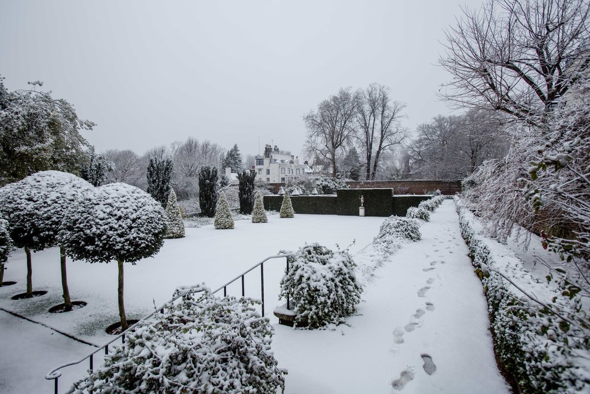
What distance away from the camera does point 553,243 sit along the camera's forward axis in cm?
211

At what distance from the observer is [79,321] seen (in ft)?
14.2

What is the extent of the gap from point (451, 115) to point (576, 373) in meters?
38.5

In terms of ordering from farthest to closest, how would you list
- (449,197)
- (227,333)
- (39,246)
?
(449,197), (39,246), (227,333)

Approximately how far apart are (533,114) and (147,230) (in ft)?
21.5

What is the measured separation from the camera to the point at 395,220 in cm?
866

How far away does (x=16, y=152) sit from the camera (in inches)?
354

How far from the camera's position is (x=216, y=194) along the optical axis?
18297mm

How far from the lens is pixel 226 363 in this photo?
5.70 ft

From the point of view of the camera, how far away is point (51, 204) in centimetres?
464

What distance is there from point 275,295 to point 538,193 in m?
3.83

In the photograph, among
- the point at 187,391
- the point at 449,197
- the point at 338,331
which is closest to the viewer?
the point at 187,391

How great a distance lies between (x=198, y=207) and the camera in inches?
877

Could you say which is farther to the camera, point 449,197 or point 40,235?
point 449,197

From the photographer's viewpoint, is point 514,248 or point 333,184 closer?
point 514,248

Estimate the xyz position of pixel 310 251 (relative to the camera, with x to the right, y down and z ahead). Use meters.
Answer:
(0.20, 0.73, 3.63)

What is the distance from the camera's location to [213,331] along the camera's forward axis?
198 cm

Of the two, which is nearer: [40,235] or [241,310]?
[241,310]

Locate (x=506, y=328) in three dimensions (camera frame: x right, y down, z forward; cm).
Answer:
(169, 105, 217)

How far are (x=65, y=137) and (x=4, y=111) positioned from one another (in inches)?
75.8

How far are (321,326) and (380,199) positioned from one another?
15.2m

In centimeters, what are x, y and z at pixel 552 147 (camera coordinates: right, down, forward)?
(328, -63, 346)

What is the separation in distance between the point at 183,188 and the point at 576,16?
28240 mm
